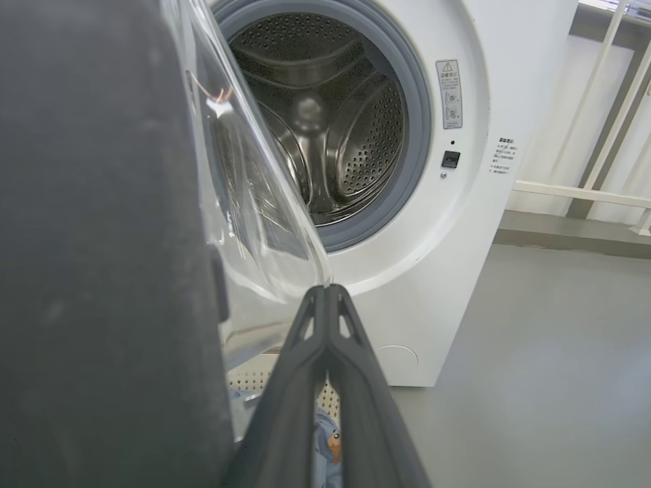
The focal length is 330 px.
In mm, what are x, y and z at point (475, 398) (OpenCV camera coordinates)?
(296, 308, 656)

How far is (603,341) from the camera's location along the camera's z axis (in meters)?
0.848

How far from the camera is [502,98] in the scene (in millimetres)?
390

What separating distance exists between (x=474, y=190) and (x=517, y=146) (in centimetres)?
7.6

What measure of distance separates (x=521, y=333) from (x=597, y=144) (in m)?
0.937

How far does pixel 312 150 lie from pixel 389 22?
13.92 inches

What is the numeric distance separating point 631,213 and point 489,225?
1399 millimetres

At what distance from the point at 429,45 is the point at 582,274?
3.893 feet

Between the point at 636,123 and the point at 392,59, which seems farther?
the point at 636,123

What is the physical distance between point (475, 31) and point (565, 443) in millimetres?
698

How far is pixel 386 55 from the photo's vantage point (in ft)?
1.242

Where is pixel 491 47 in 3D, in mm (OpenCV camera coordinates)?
(188, -223, 363)

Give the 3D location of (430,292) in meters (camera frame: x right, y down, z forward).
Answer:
(0.167, 0.078, 0.529)

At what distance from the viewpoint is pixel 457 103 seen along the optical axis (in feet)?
1.333

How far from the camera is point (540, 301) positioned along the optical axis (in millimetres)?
993

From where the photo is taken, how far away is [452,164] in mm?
446

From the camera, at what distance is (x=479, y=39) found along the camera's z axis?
360mm

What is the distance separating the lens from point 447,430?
0.590 m

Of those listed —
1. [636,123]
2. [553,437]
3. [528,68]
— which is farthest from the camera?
[636,123]

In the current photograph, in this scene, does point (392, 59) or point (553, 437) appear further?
point (553, 437)

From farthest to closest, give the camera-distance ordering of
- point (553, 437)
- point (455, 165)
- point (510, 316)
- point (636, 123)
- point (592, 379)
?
point (636, 123), point (510, 316), point (592, 379), point (553, 437), point (455, 165)

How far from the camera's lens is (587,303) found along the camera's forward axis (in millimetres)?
1003

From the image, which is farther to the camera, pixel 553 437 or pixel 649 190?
pixel 649 190
